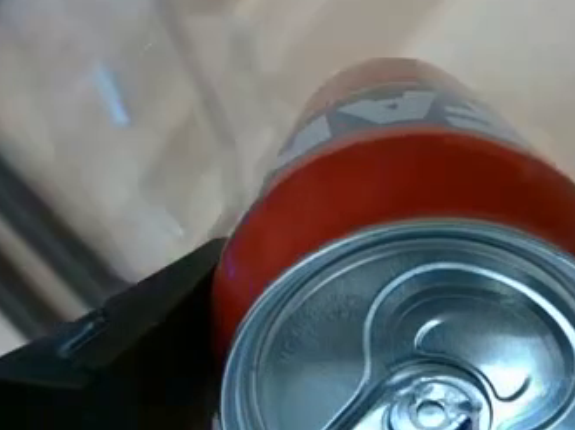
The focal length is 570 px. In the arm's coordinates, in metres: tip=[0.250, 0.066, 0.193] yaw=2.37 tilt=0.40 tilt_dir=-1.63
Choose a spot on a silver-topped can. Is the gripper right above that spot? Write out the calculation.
Silver-topped can: pixel (434, 356)
Spot straight below the gripper: (389, 266)
Error right in the image ≈ 0.011 m
Error up in the image ≈ -0.006 m
Image right, in the arm's axes = (cos(yaw), sin(yaw)) = (cos(2.37), sin(2.37)) = (-0.717, 0.697)
Image up, in the arm's axes = (-sin(yaw), cos(yaw)) = (-0.697, -0.717)
Move = error right · image right + error up · image up = 0.011 · (-0.717, 0.697) + (-0.006) · (-0.697, -0.717) = (-0.004, 0.012) m
Goal = tip + move = (0.250, 0.066) + (-0.004, 0.012) = (0.246, 0.078) m
Distance to move = √((-0.004)² + 0.012²) = 0.013 m
Lined up (within 0.02 m)? 0.013 < 0.02, so yes
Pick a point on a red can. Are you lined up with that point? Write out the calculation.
Red can: pixel (399, 152)
Spot straight below the gripper: (389, 266)
Error right in the image ≈ 0.006 m
Error up in the image ≈ 0.023 m
Image right, in the arm's axes = (cos(yaw), sin(yaw)) = (cos(2.37), sin(2.37)) = (-0.717, 0.697)
Image up, in the arm's axes = (-sin(yaw), cos(yaw)) = (-0.697, -0.717)
Move = error right · image right + error up · image up = 0.006 · (-0.717, 0.697) + 0.023 · (-0.697, -0.717) = (-0.020, -0.012) m
Goal = tip + move = (0.250, 0.066) + (-0.020, -0.012) = (0.230, 0.054) m
Distance to move = √((-0.020)² + (-0.012)²) = 0.023 m
Lined up (within 0.02 m)? 0.023 ≥ 0.02, so no
